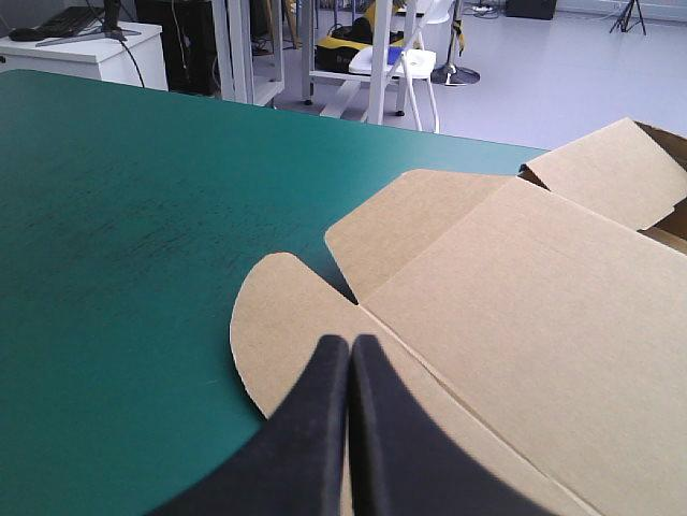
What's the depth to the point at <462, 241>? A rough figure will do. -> ~42 centimetres
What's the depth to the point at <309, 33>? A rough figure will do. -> ~277 centimetres
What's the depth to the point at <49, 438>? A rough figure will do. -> ~33 centimetres
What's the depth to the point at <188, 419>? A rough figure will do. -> ~35 centimetres
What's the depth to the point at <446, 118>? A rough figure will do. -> ~271 centimetres
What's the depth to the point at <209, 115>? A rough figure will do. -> ~79 centimetres
